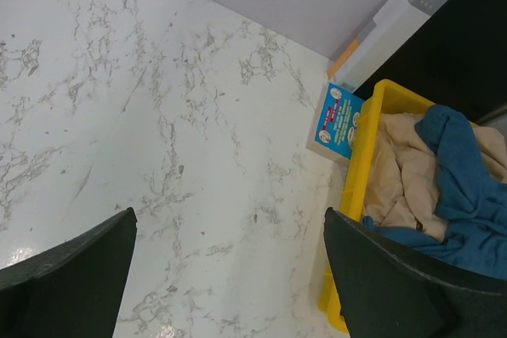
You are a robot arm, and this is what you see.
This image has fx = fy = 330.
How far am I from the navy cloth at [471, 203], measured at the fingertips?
about 42.2 cm
